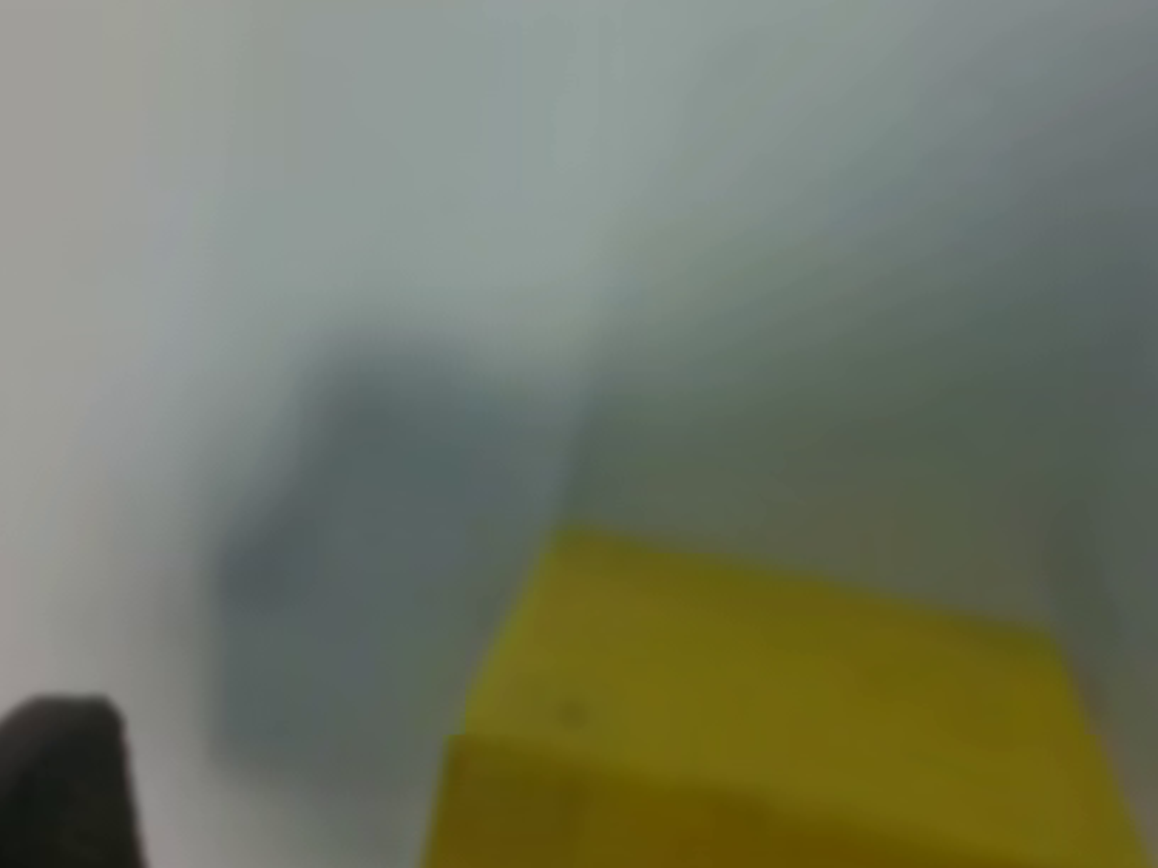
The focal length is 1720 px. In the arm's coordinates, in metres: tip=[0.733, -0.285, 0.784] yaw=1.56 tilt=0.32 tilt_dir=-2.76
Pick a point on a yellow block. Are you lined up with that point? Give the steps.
Yellow block: pixel (739, 787)
Going straight down, the gripper lands at: (688, 758)
Error right in the picture ≈ 0.004 m
Error up in the picture ≈ 0.007 m
Picture right, in the arm's axes = (cos(yaw), sin(yaw)) = (cos(1.56), sin(1.56)) = (0.011, 1.000)
Picture up, in the arm's axes = (-sin(yaw), cos(yaw)) = (-1.000, 0.011)
Move = error right × picture right + error up × picture up = 0.004 × (0.011, 1.000) + 0.007 × (-1.000, 0.011) = (-0.007, 0.004) m
Goal = tip + move = (0.733, -0.285) + (-0.007, 0.004) = (0.726, -0.281) m
Distance to move = √((-0.007)² + 0.004²) = 0.008 m
Lined up (within 0.02 m)? 0.008 < 0.02, so yes
